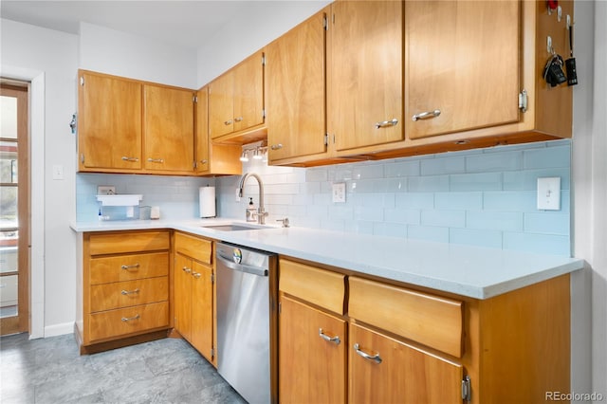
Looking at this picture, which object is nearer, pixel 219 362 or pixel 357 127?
pixel 357 127

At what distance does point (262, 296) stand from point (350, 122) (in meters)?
0.90

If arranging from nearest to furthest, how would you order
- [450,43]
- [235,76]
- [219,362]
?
[450,43]
[219,362]
[235,76]

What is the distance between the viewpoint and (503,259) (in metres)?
1.18

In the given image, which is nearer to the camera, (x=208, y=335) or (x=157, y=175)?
(x=208, y=335)

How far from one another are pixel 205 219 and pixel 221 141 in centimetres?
74

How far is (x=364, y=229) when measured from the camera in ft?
6.40

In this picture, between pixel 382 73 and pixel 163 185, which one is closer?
pixel 382 73

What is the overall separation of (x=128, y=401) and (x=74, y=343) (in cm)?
113

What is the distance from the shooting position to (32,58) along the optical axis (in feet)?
9.21

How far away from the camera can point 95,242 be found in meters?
2.46

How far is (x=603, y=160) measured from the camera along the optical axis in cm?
113

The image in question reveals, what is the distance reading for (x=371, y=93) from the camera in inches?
60.2

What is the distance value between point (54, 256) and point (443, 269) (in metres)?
3.07

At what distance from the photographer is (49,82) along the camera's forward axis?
2865 millimetres

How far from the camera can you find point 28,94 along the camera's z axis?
288 centimetres

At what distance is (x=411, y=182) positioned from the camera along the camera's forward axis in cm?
172

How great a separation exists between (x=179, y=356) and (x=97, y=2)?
8.30 feet

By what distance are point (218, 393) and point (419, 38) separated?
2004 millimetres

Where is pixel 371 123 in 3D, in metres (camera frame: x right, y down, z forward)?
(0.29, -0.34, 1.54)

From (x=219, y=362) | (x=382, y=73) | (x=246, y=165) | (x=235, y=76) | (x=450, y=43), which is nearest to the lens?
(x=450, y=43)

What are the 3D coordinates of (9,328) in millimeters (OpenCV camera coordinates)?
(-2347, 1012, 2854)

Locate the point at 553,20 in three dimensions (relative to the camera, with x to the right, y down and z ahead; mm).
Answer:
(778, -565, 1111)
